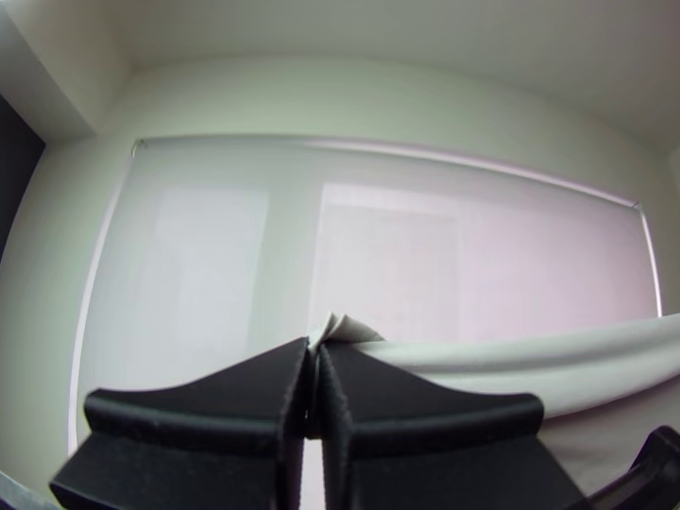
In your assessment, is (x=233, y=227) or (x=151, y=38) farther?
(x=151, y=38)

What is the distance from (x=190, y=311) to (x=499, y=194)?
2.764ft

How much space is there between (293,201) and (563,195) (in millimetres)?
793

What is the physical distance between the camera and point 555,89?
946 mm

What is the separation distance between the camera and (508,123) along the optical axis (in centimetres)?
90.6

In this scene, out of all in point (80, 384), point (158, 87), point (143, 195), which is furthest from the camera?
point (158, 87)

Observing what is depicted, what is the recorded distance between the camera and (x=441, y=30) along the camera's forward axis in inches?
34.12

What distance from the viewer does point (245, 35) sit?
0.93 m

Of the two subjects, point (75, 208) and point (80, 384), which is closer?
point (80, 384)

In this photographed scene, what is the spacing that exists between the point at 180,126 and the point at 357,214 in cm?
64.5

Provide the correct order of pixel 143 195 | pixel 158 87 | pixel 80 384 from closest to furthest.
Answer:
pixel 80 384, pixel 143 195, pixel 158 87

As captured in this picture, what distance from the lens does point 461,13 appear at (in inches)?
31.14

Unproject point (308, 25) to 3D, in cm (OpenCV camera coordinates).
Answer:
(-9.0, -77.6, 90.2)

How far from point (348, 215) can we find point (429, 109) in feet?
1.49

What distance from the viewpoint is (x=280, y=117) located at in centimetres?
89.0

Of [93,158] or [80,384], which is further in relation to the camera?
[93,158]

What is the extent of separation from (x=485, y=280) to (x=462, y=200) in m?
0.21

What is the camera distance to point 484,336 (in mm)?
680

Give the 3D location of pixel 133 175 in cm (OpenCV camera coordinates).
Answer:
(-63.0, -25.1, 84.0)

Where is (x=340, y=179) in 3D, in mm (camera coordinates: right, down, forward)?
(3, -191, 816)

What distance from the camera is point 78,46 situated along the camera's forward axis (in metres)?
0.70

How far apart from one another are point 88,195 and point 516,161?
1360 millimetres

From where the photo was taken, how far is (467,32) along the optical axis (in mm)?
850
